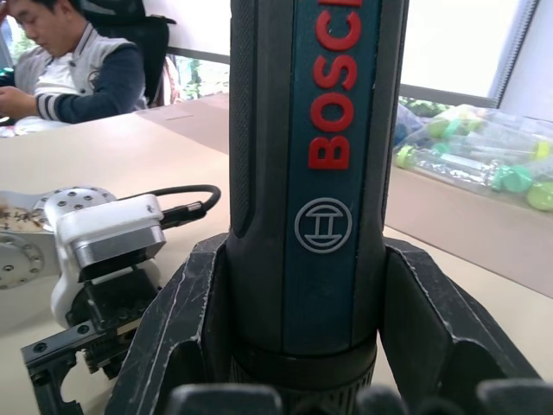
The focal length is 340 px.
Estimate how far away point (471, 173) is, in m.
0.438
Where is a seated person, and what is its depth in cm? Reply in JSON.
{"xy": [65, 68], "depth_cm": 117.1}
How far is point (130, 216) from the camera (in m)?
0.161
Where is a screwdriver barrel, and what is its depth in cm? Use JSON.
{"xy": [315, 156], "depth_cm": 6.4}
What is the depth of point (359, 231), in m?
0.069
